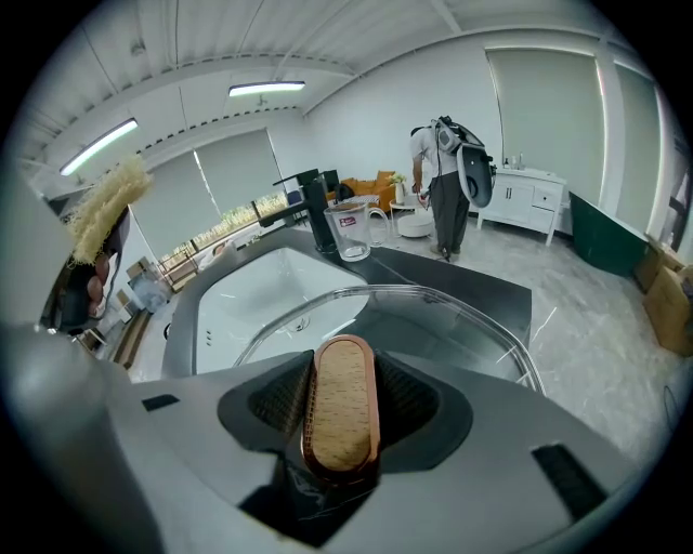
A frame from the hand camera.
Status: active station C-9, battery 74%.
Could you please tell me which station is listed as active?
C-9
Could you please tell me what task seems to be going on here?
Possibly washing up at a sink
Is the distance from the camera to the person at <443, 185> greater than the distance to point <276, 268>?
yep
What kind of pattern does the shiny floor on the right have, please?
Grey marble-like veining
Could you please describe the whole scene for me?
A gripper is holding a brush with a wooden back and a copper-coloured rim above a clear glass bowl, beside a white sink set in a dark counter. A clear measuring jug stands near a black tap, and on the left a hand holds something with a pale, fibrous pad. Behind the counter, a person wearing a large backpack-like device stands in a bright room with an orange sofa, a white cabinet and a dark green bathtub.
